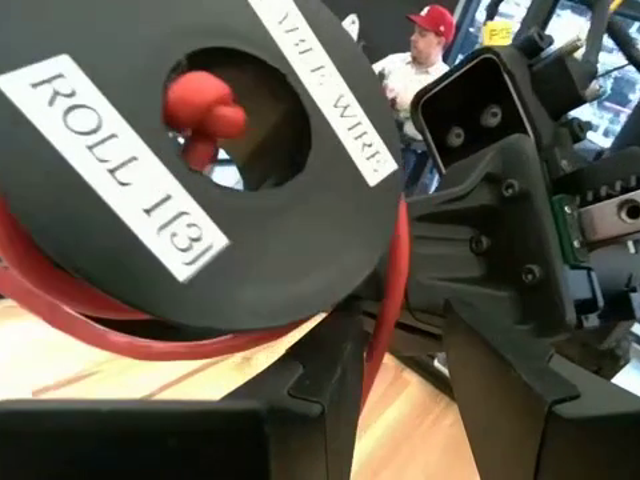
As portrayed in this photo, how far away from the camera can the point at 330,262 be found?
7.0cm

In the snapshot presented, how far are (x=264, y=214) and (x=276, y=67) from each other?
2.5 centimetres

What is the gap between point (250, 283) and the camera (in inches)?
2.45

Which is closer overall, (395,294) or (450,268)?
(395,294)

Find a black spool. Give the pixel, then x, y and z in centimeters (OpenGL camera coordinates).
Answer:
[179, 174], at (-1.9, 0.9, -6.2)

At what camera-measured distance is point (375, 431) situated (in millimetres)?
349

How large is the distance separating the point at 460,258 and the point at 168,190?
0.089 meters

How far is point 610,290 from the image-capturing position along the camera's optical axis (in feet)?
0.468

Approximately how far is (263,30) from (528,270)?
90 mm

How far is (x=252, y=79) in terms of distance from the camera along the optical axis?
73 mm

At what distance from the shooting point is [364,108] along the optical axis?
0.079 metres

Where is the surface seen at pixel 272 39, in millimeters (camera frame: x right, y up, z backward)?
(-8, 33, -72)

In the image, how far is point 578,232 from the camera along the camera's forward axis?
120mm

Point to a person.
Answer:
(426, 48)

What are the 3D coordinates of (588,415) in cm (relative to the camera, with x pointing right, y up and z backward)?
(3.2, -2.1, -4.8)

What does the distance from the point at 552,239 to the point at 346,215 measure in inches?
2.79

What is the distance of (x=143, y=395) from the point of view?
12.54 inches

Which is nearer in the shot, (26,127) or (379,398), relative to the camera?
(26,127)

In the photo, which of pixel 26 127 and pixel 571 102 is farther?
pixel 571 102
